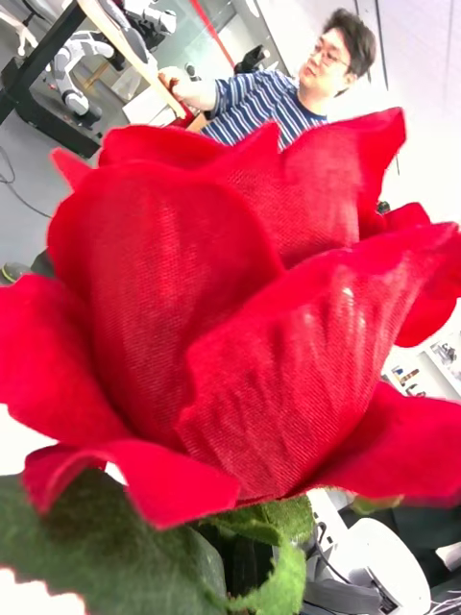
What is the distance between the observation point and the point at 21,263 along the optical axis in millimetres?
1815

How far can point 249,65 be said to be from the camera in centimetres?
178.9

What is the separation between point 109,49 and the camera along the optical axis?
2897mm

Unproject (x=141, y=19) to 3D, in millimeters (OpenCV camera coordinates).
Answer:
(-583, -1939, 2503)

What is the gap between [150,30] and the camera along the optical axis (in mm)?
2589

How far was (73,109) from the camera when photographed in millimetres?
3138

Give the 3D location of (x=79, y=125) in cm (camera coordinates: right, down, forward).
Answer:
(-125.8, -154.0, 315.1)

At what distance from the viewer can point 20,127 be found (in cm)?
273.8

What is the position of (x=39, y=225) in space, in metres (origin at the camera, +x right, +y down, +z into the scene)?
(-1.079, -0.473, 2.144)

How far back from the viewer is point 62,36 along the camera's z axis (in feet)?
4.51

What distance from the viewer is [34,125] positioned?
2.90 metres

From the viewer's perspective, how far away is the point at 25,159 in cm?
248.8
